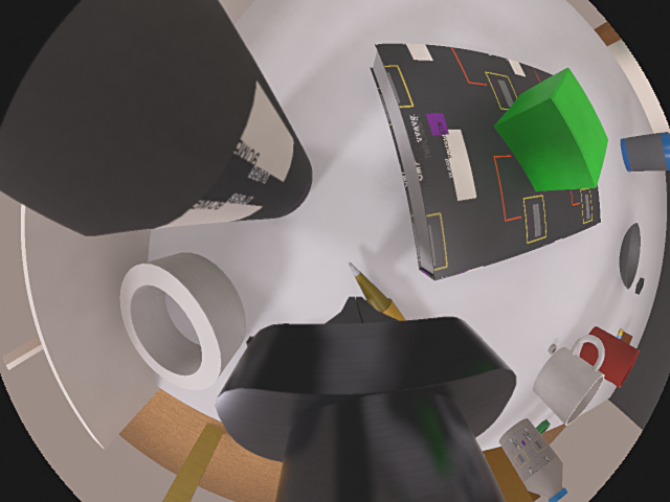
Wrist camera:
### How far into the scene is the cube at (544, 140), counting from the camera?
Approx. 0.077 m.

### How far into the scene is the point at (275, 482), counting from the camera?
Approx. 1.346 m.

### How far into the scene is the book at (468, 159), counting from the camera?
Approx. 0.115 m.

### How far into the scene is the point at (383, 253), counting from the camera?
Approx. 0.156 m.

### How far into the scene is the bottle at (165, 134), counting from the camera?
Approx. 0.021 m.

